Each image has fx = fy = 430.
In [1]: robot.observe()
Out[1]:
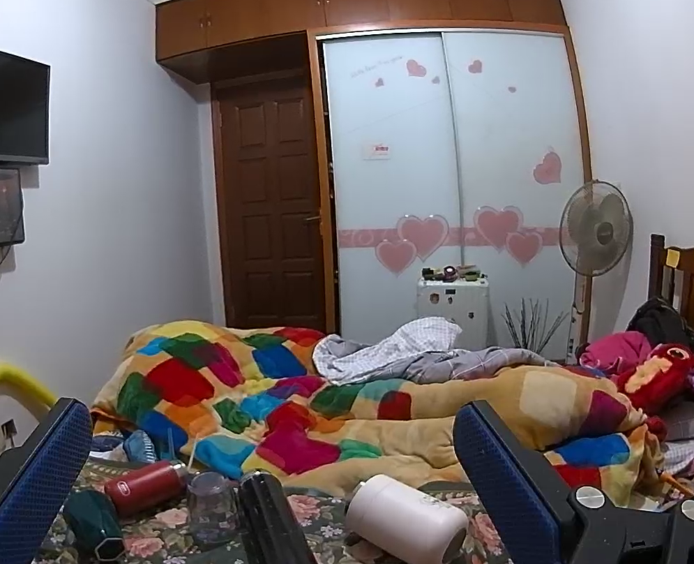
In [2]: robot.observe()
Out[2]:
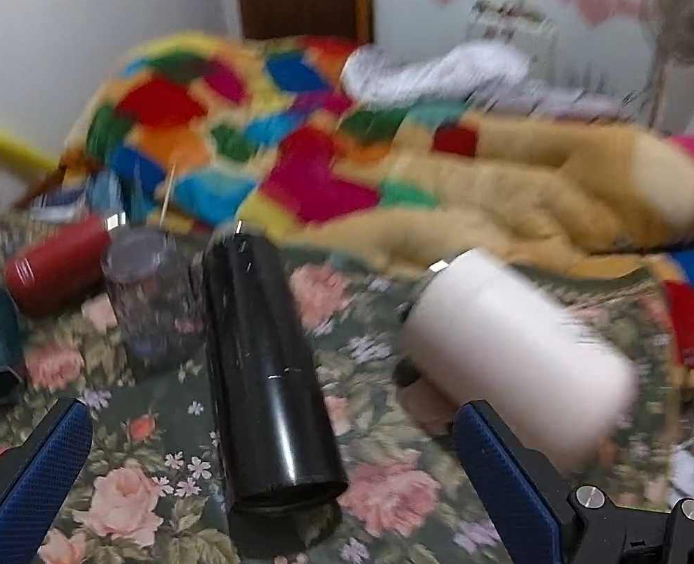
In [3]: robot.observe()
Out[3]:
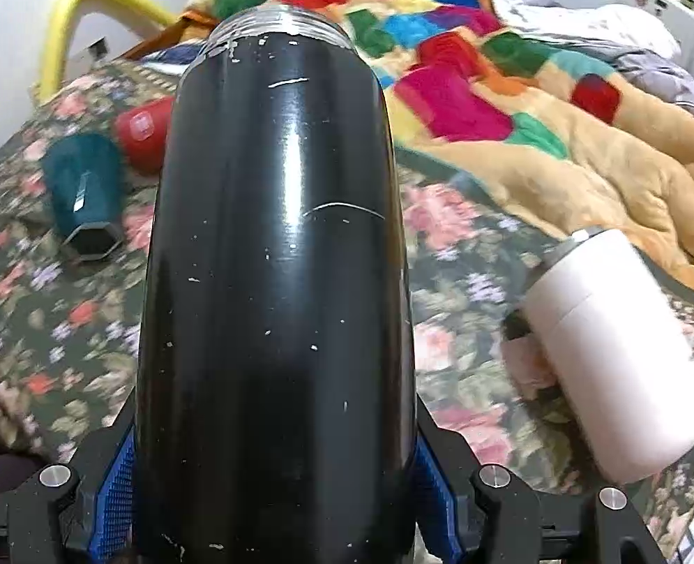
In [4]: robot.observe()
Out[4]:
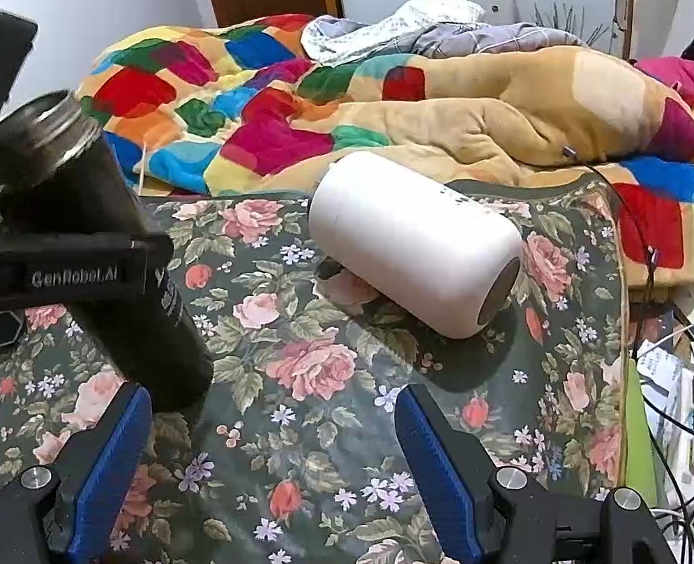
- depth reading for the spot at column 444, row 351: 0.3 m
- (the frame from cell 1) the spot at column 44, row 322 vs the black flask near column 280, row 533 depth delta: 1.0 m
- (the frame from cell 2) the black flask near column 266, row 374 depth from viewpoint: 0.2 m
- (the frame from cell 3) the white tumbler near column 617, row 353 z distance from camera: 0.2 m
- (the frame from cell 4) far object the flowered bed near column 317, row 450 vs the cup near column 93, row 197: The flowered bed
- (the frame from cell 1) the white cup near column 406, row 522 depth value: 0.4 m
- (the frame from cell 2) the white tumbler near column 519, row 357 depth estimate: 0.2 m
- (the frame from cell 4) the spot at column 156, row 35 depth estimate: 0.8 m
